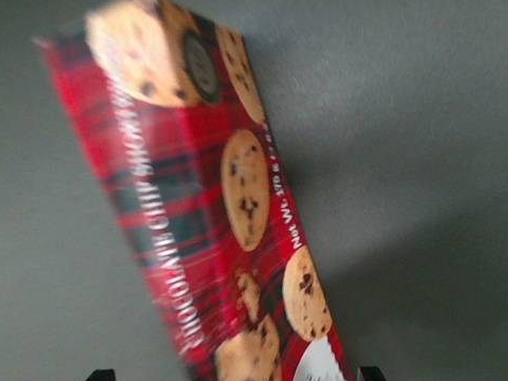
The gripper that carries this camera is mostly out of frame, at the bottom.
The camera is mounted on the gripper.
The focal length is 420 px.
Operator: Work out how far left or right the box seen at x=207, y=221 is from the claw. [millimeters]
Robot: left: 6 mm
Operator: From the camera's perspective on the wrist, up or down to point at the box seen at x=207, y=221?
Robot: up
